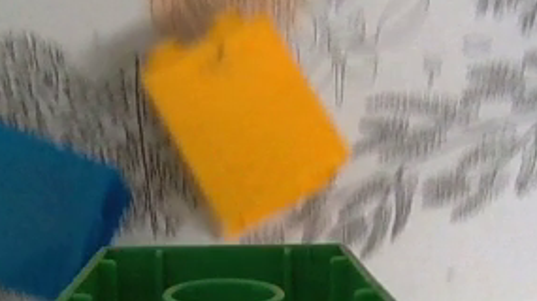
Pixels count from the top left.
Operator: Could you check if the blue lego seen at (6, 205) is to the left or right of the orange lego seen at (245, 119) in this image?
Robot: left
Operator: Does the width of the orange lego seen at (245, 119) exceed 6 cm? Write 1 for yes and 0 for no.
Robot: 0
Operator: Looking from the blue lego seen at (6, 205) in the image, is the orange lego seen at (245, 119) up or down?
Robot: up
